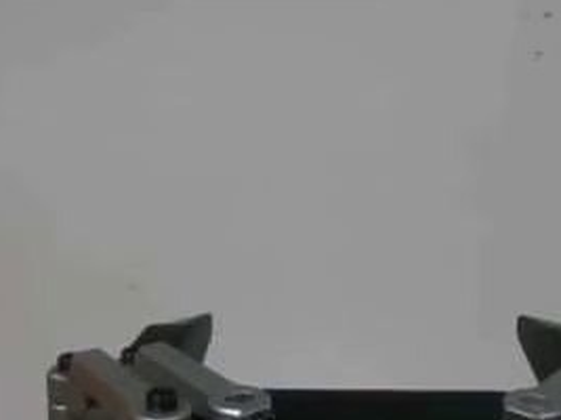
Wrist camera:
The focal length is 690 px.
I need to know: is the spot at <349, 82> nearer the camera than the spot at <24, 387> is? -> nope
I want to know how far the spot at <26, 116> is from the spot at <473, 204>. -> 0.322 meters
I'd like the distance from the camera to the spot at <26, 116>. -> 0.502 meters
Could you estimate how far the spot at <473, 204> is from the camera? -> 0.361 meters
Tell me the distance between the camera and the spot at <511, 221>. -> 0.348 meters
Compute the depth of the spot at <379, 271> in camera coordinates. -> 0.345 meters
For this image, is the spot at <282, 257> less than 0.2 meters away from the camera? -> nope
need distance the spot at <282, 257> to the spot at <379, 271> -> 0.052 meters
